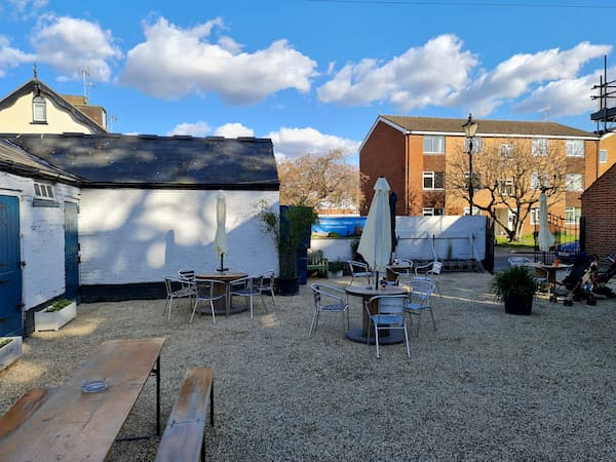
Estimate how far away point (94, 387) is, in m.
2.71
